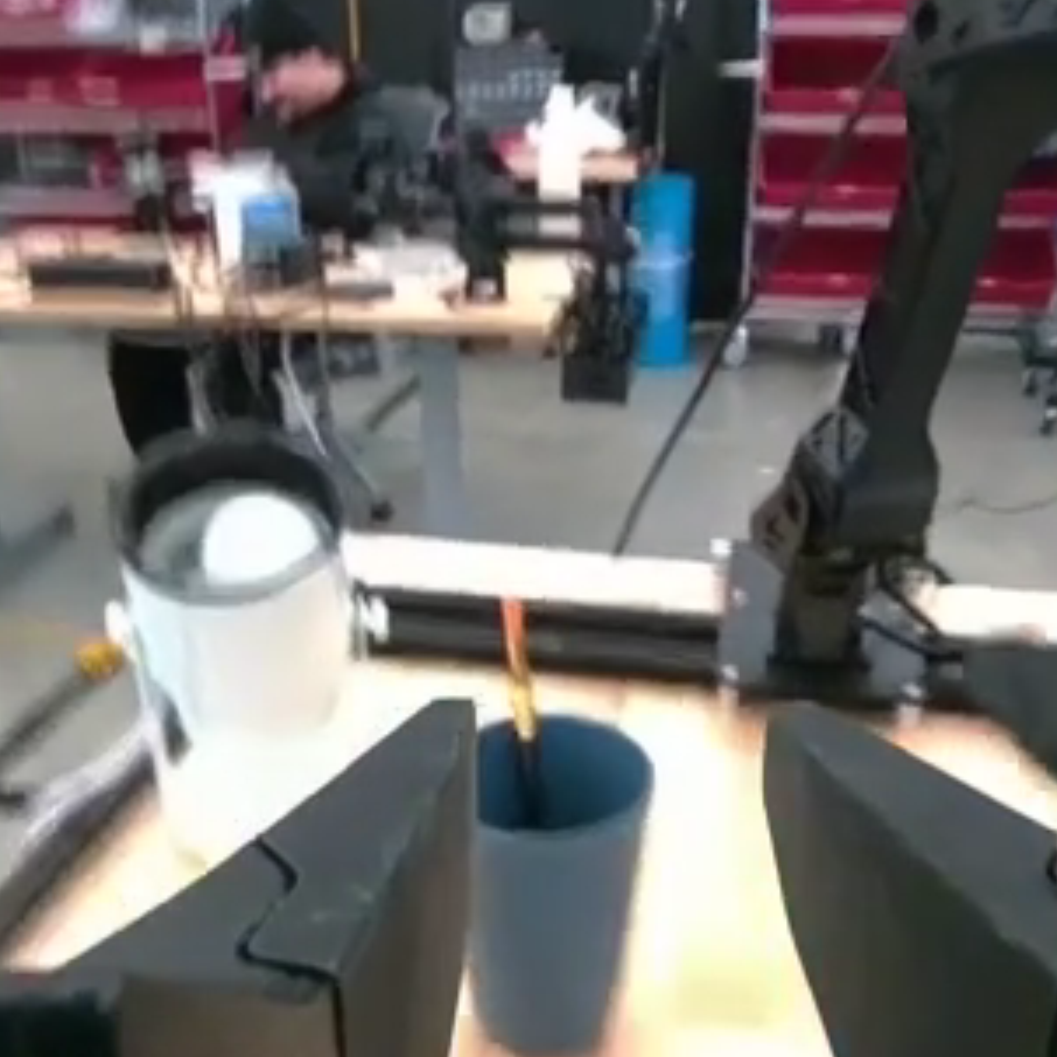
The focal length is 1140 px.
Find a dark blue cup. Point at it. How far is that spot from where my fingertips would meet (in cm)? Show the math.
Where the fingertips would meet: at (629, 761), depth ≈ 11.0 cm
Dark blue cup: at (558, 852), depth ≈ 39.7 cm
Ahead = object depth - fingertip depth = 39.7 - 11.0 = 28.7 cm
Right of the fingertips ≈ 0.2 cm
Down from the fingertips ≈ 8.2 cm
Straight-line distance = √(ahead² + right² + down²) = √(28.7² + 0.2² + 8.2²) = 29.8 cm
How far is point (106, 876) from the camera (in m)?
0.556
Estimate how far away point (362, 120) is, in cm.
227.0
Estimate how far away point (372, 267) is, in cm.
217.8
